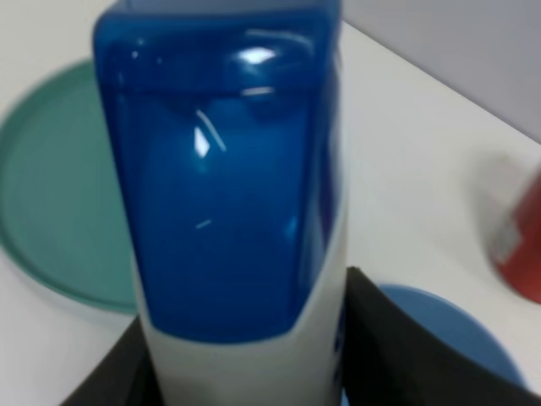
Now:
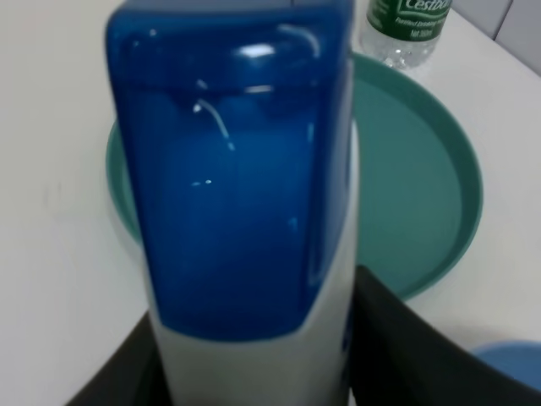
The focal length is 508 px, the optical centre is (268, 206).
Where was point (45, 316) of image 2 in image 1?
out of view
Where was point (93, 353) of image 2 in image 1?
[17, 374]
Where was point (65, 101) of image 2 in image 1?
out of view
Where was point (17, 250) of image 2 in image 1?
out of view
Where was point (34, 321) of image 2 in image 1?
out of view
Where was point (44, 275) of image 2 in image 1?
out of view
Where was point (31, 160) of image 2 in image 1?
out of view
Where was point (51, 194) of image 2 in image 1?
out of view
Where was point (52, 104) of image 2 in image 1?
out of view
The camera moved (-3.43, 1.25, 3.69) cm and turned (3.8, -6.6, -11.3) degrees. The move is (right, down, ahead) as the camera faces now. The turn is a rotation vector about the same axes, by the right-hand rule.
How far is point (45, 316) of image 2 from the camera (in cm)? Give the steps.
Match in image 1: out of view, so can't triangulate
Depth by eye ~ 24.5 cm
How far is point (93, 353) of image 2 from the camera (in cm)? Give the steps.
Match in image 1: (17, 374)
Lens distortion: small
Corrected for the turn = (17, 374) rotated by (-3.8, 6.6, 11.3) degrees = (52, 356)
Parallax in x = 52 - 93 = -41 px
Pixels from centre = 52 - 268 = -216 px
Depth = (focal length * move right - pixels from centre * move ahead) / parallax = (508 * (-3.43) - (-216) * 3.69) / (-41) = (-1742.44 - (-797.04)) / (-41) = -945.4 / (-41) = 23.1 cm
